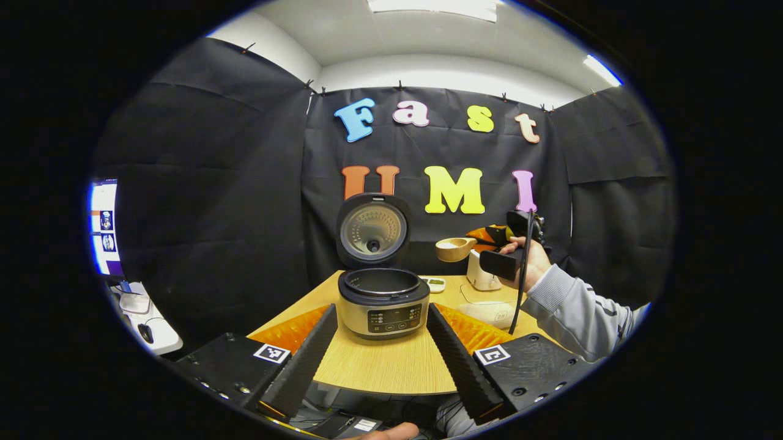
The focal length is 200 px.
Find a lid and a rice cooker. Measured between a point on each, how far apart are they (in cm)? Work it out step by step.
Lid: at (374, 233), depth: about 58.3 cm
Rice cooker: at (395, 285), depth: about 53.9 cm
Offset in the image plane: about 18.1 cm
Depth offset = 58.3 - 53.9 = 4.4 cm
Total distance = sqrt(offset in the image plane^2 + depth offset^2) = sqrt(18.1^2 + 4.4^2) = 18.6 cm
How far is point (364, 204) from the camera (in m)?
0.516
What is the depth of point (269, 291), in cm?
81.2
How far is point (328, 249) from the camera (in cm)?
105.6
